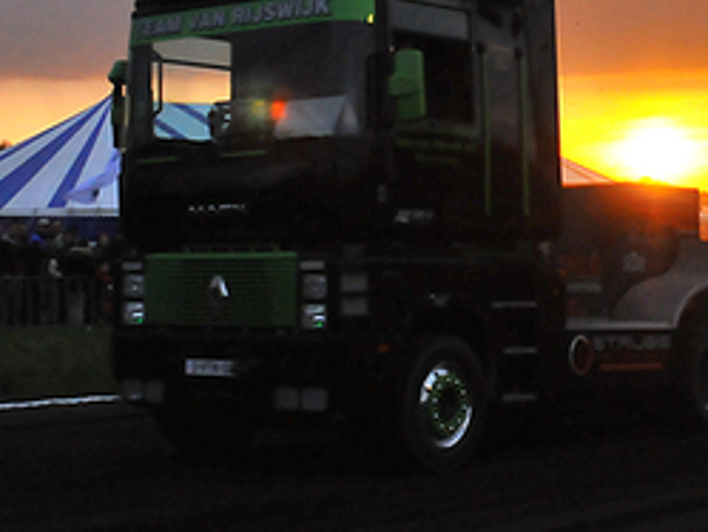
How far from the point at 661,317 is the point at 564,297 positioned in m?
1.09

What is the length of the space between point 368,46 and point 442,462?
2.57 m

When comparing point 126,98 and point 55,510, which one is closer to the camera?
point 55,510

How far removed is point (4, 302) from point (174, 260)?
12639 mm

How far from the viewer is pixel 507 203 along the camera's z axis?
10.1 m

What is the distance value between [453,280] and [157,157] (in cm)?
205

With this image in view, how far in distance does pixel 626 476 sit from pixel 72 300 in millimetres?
14794

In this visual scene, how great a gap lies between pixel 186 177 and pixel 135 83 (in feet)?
2.64

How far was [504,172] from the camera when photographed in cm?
1010

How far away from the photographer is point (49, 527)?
818 cm

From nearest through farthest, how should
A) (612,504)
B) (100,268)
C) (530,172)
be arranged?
1. (612,504)
2. (530,172)
3. (100,268)

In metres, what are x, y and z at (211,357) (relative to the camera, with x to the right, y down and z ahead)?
(-0.86, 0.55, 9.83)

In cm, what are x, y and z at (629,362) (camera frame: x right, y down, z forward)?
(195, 68, 1116)

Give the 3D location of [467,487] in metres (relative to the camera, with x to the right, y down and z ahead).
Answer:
(0.66, 1.28, 9.29)

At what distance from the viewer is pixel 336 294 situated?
9250 millimetres

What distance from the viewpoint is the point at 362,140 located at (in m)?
9.27

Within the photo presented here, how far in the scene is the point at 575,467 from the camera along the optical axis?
10075 mm

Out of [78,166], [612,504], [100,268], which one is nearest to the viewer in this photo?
[612,504]

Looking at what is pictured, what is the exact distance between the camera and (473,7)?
32.8ft

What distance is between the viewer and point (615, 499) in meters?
8.79

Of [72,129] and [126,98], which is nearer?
[126,98]

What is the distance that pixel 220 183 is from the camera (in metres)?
9.80

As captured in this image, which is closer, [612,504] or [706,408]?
[612,504]
